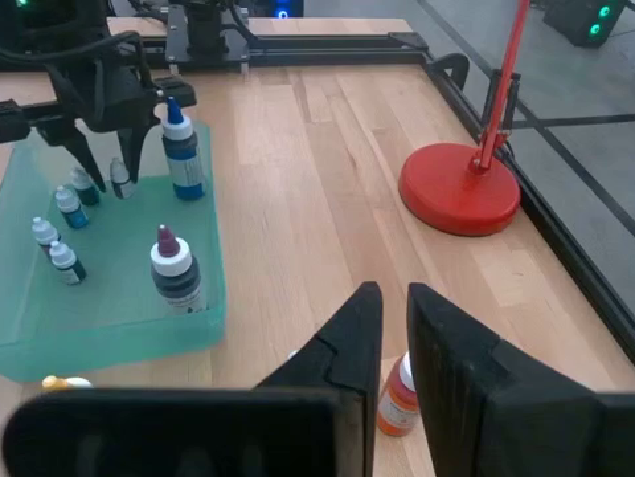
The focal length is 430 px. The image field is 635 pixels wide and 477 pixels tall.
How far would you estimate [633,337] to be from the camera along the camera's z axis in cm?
38.2

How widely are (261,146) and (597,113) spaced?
279.8cm

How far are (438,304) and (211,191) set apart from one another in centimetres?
44.6

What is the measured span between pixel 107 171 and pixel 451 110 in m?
0.492

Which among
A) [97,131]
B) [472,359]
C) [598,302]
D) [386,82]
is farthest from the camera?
[386,82]

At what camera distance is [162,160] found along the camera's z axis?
1.654 feet

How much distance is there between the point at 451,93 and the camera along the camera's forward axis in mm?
674

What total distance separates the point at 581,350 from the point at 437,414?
389 mm

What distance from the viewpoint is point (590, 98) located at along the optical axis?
8.831ft

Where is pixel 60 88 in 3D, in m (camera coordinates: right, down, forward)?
(-0.203, -0.119, 0.354)

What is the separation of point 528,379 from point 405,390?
0.247 m

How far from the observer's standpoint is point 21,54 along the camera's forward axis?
33.5 centimetres

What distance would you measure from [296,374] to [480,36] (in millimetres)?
3652

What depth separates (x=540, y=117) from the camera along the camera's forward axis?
2491mm

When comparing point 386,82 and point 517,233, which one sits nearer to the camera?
point 517,233

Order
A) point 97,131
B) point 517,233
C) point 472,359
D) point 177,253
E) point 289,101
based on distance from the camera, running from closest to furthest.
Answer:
1. point 472,359
2. point 177,253
3. point 97,131
4. point 517,233
5. point 289,101

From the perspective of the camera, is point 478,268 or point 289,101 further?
point 289,101

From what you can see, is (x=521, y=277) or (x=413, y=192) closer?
(x=521, y=277)

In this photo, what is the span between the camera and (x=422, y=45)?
77.2cm

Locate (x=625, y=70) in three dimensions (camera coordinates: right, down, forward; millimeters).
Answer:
(2292, -1249, 3028)

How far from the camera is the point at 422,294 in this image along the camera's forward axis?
0.094 metres

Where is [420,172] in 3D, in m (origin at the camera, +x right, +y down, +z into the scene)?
(0.123, -0.078, 0.511)

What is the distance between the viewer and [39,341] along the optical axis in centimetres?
30.9
